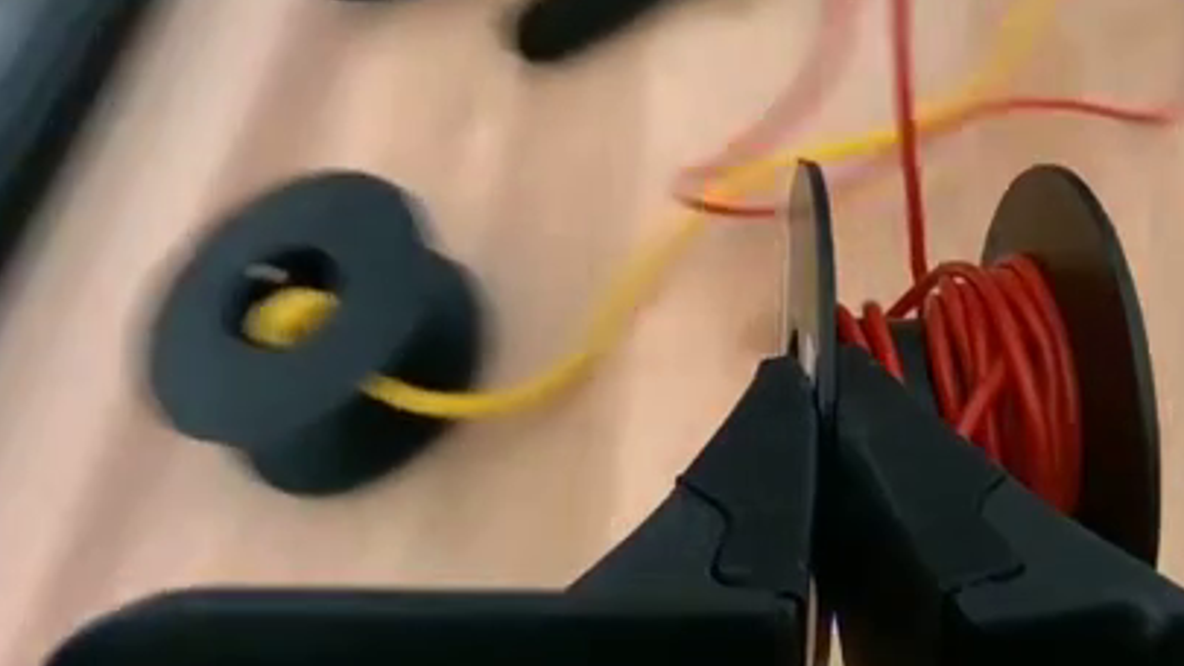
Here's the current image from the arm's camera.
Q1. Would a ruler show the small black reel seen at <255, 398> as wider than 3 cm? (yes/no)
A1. yes

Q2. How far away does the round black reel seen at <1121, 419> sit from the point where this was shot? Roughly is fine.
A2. Somewhere near 11 cm.

